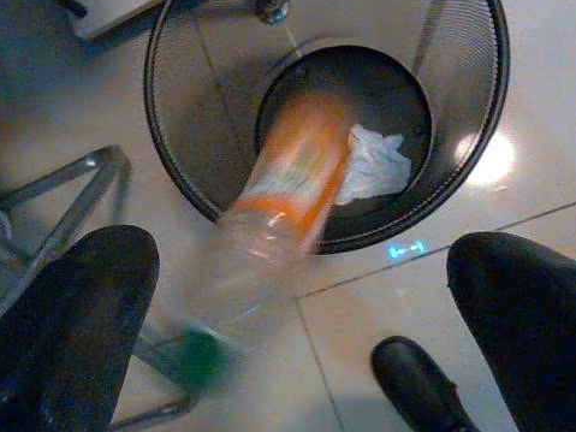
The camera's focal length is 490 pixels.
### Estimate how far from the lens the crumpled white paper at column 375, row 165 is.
578mm

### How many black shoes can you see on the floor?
Just one.

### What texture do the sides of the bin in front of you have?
The bin's sides are a fine wire mesh.

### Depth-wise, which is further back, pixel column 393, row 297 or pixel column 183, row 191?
pixel column 393, row 297

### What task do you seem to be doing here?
I seem to be dropping a plastic bottle into a waste bin.

